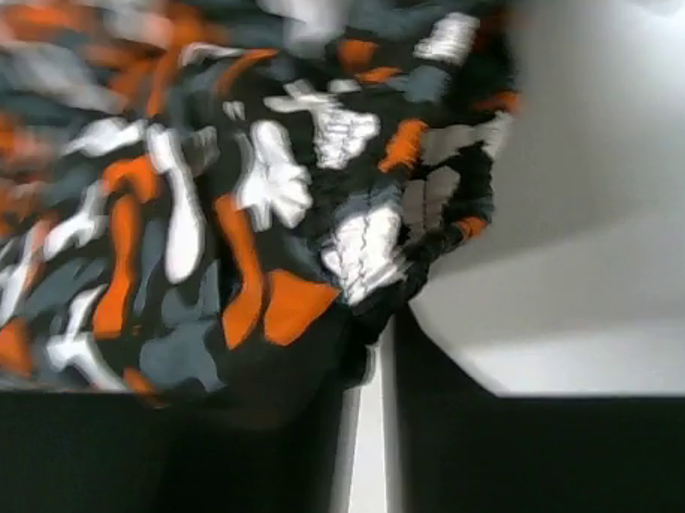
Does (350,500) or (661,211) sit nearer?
(661,211)

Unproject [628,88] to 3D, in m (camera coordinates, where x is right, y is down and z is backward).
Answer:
(0.112, -0.065, -0.216)

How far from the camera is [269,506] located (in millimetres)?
75

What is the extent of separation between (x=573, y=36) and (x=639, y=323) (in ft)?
0.406

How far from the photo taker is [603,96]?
0.222 meters

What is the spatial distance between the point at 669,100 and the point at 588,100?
0.030 metres

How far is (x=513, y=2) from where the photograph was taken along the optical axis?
0.229 metres

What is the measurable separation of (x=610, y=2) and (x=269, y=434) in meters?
0.212

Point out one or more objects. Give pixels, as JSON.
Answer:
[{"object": "blurry cloth", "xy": [219, 162]}]

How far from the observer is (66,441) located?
3.7 centimetres

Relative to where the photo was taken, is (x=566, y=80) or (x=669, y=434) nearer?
(x=669, y=434)

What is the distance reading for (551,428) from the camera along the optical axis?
0.107 ft

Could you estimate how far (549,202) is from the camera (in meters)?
0.248

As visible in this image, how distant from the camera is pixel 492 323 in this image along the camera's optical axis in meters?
0.282

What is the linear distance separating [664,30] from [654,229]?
0.254 feet

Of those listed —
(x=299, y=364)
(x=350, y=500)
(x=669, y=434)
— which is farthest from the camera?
(x=350, y=500)

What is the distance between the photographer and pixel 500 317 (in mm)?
279

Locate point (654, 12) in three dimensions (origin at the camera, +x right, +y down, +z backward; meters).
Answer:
(0.116, -0.091, -0.203)
